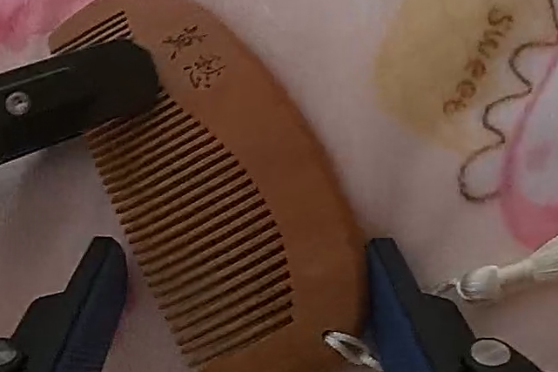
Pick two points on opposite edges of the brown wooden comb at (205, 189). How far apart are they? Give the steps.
Real span ≈ 4.9 cm
Opposite edges: (121, 228), (317, 138)
Span in the image = √((317 − 121)² + (228 − 138)²) = 216 px
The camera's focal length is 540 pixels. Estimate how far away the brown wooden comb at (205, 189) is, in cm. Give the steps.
Distance = focal length × real span / span in the image = 540 × 4.9 / 216 = 12.2 cm
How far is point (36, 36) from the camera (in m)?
0.172
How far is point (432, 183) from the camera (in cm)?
10.2
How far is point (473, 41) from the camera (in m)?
0.108
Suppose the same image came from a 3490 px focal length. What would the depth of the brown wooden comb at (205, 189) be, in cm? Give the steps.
Distance = focal length × real span / span in the image = 3490 × 4.9 / 216 = 79.2 cm
